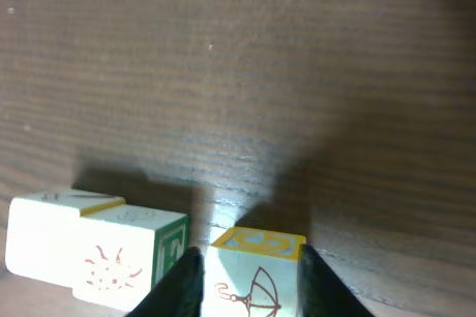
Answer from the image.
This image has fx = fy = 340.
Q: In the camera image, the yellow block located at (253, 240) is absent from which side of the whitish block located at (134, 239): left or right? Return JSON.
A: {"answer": "left"}
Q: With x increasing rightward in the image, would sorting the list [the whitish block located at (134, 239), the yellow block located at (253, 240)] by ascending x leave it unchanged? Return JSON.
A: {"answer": "yes"}
